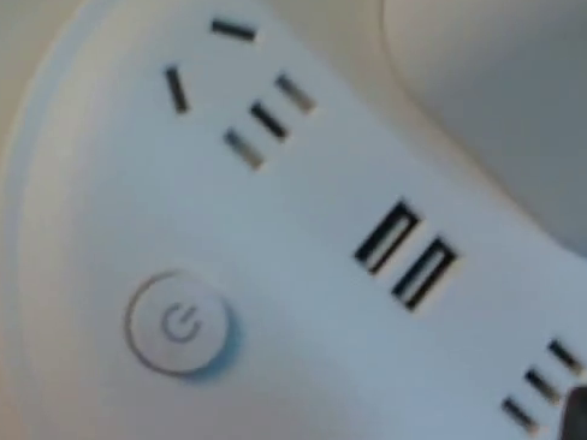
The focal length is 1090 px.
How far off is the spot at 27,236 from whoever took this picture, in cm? 16.1 cm
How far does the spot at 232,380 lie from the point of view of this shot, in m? 0.165 m
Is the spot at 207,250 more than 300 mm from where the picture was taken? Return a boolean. false
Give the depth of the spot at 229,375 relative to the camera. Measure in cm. 16.5 cm
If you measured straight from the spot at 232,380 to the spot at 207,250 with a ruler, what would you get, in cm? 2.0 cm
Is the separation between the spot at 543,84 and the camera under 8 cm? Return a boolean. false
